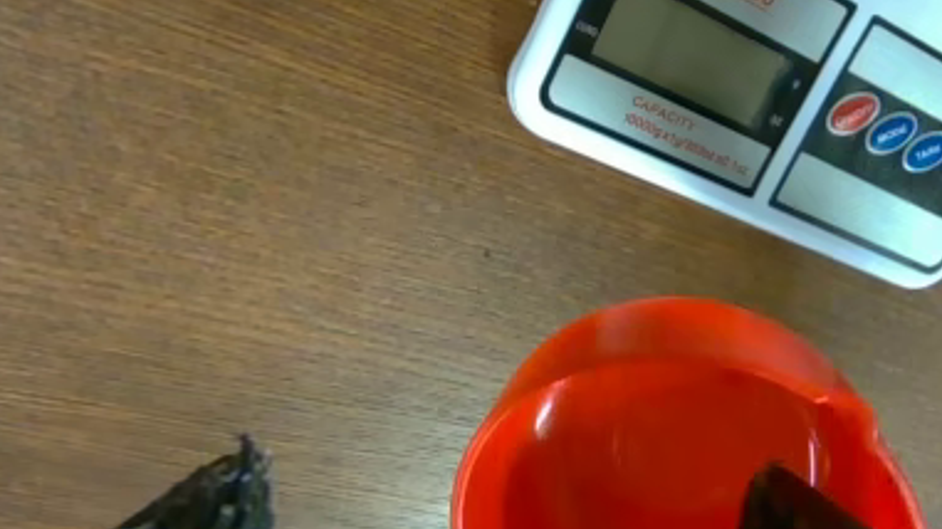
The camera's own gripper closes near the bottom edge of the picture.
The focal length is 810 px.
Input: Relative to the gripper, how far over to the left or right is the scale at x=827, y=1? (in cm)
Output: Right 7.9 centimeters
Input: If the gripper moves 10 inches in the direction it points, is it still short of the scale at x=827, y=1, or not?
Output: No
